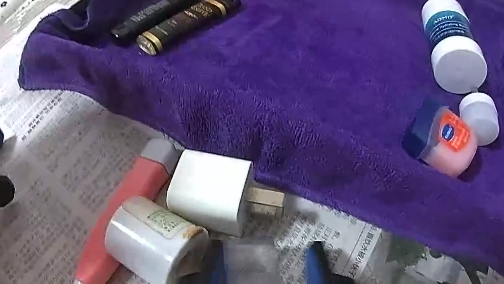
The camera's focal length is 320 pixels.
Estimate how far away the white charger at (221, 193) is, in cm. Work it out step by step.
True span ~ 4.4 cm
Edges: (170, 181), (281, 208)
Apparent span = sqrt((281 - 170)**2 + (208 - 181)**2) = 114 px
Depth = focal length * true span / apparent span = 320 * 4.4 / 114 = 12.4 cm
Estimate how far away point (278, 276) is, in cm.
12.3
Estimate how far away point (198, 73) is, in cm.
17.9
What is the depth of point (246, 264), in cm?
12.5
